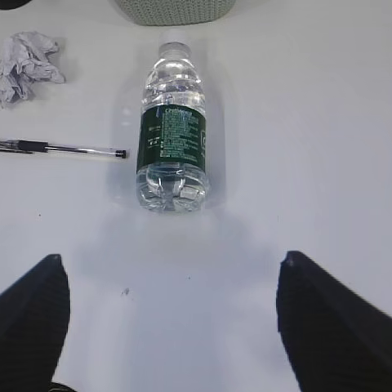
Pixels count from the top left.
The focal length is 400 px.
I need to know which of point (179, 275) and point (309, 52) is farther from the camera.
Point (309, 52) is the more distant one.
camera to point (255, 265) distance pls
I'd estimate 34.9 cm.
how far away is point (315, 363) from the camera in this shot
It's about 9.6 cm away.
